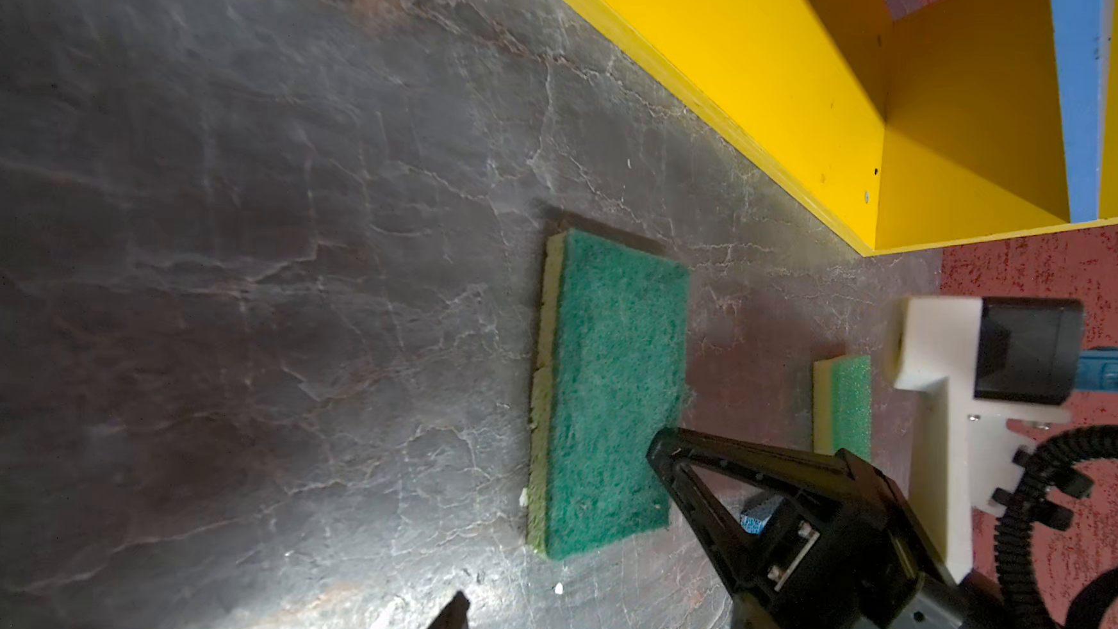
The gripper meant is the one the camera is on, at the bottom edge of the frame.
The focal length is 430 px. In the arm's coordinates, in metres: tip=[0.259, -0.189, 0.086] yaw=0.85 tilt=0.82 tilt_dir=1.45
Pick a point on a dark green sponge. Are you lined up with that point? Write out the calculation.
Dark green sponge: pixel (608, 391)
Where the gripper would land if it went straight down: (448, 521)
Error right in the image ~ 0.061 m
Error up in the image ~ 0.041 m
Image right, in the arm's axes = (cos(yaw), sin(yaw)) = (cos(0.85), sin(0.85)) = (0.660, 0.751)
Image up, in the arm's axes = (-sin(yaw), cos(yaw)) = (-0.751, 0.660)
Move = error right * image right + error up * image up = 0.061 * (0.660, 0.751) + 0.041 * (-0.751, 0.660) = (0.009, 0.073) m
Goal = tip + move = (0.259, -0.189) + (0.009, 0.073) = (0.268, -0.116) m
Length of the move = sqrt(0.009**2 + 0.073**2) = 0.074 m
Lined up (within 0.02 m)? 0.074 >= 0.02, so no
